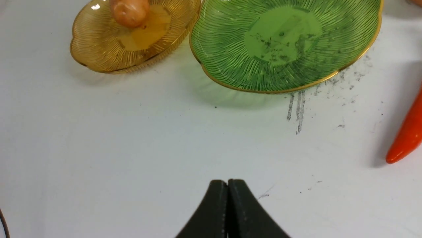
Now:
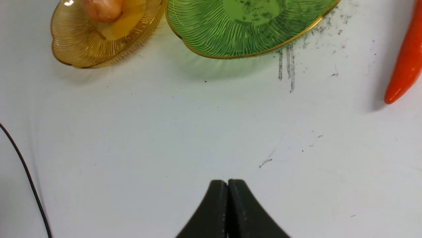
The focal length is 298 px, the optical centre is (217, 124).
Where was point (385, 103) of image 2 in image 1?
[386, 162]
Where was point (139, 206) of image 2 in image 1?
[126, 218]
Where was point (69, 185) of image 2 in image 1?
[57, 184]
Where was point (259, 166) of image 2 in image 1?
hidden
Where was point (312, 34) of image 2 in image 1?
[325, 84]
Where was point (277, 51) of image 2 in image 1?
[289, 93]
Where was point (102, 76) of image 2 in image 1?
[113, 82]
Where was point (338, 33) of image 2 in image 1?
[349, 88]
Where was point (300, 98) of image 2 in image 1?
[305, 141]
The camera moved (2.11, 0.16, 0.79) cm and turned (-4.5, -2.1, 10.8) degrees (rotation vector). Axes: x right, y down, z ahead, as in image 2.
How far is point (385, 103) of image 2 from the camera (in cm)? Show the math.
Match in image 1: (386, 162)
Lens distortion: small
Corrected for the turn = (386, 162) rotated by (4.5, 2.1, -10.8) degrees = (402, 105)
Shift in x = 402 - 385 = 17 px
Pixels from centre = 402 - 217 = 185 px
Depth = (focal length · move right - pixels from centre · move ahead) / shift = (298 · 2.11 - 185 · 0.79) / 17 = (628.78 - 146.15) / 17 = 482.63 / 17 = 28.4 cm
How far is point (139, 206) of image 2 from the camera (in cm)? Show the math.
Match in image 1: (126, 218)
Lens distortion: small
Corrected for the turn = (126, 218) rotated by (4.5, 2.1, -10.8) degrees = (156, 206)
Shift in x = 156 - 139 = 17 px
Pixels from centre = 156 - 217 = -61 px
Depth = (focal length · move right - pixels from centre · move ahead) / shift = (298 · 2.11 - (-61) · 0.79) / 17 = (628.78 - (-48.19)) / 17 = 676.97 / 17 = 39.8 cm
